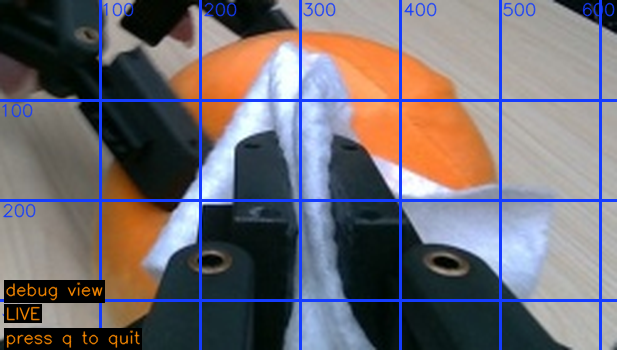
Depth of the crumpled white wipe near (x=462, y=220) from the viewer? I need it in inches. 3.9 inches
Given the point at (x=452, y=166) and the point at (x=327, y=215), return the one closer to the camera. The point at (x=327, y=215)
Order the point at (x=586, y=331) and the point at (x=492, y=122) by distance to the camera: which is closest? The point at (x=586, y=331)
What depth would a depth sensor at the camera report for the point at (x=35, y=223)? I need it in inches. 9.2 inches
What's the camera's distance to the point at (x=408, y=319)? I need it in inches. 2.7 inches
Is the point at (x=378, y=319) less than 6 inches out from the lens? Yes
